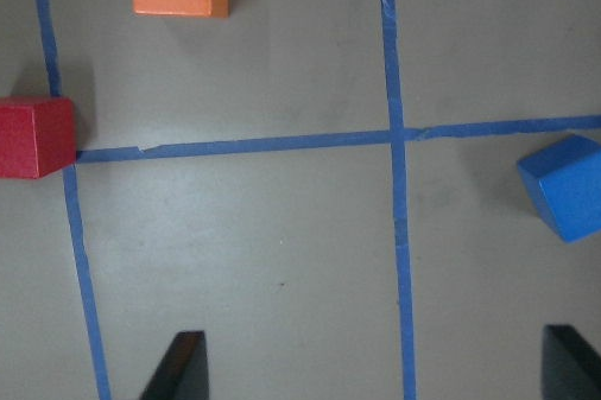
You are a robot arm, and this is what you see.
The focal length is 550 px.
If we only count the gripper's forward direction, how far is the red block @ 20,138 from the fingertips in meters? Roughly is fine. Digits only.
0.20
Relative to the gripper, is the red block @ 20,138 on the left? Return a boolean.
true
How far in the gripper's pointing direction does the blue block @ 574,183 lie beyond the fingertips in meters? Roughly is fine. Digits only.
0.19
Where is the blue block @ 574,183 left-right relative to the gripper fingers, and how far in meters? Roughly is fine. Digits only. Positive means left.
-0.14
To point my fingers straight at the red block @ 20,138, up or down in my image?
up
